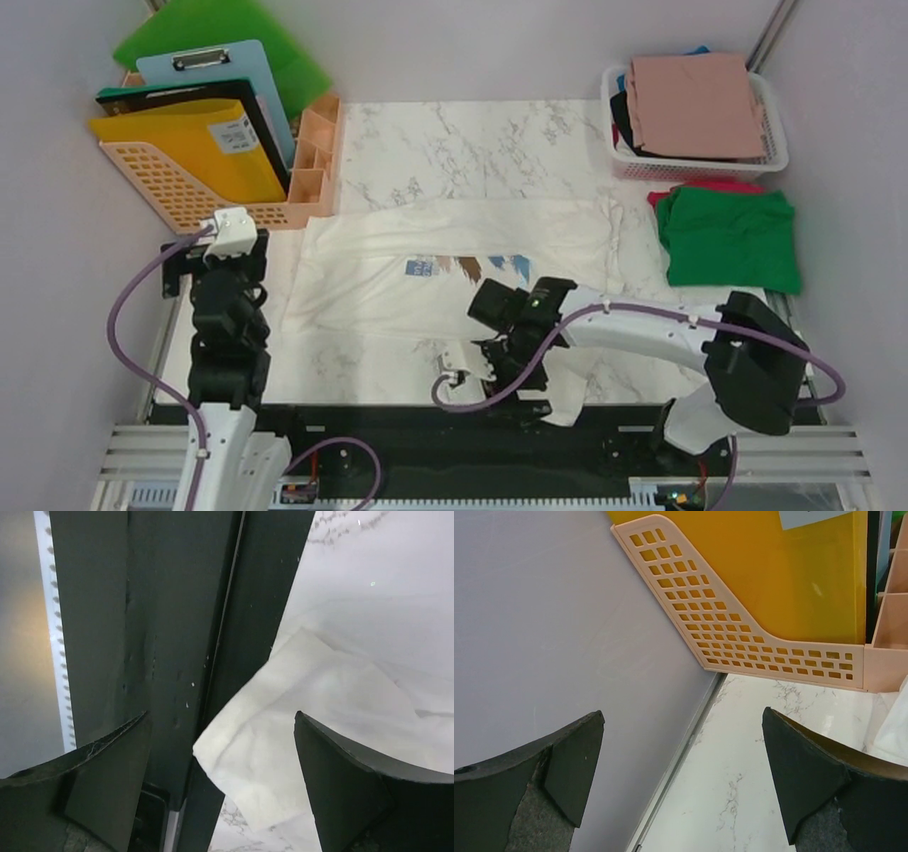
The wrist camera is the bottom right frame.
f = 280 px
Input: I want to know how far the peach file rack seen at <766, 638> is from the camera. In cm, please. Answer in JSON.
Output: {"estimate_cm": 36.0}
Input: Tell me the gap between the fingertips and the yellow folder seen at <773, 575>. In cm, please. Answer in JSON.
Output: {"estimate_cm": 20.1}
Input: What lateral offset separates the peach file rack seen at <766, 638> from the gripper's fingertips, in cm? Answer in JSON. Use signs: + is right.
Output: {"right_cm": 10.8}
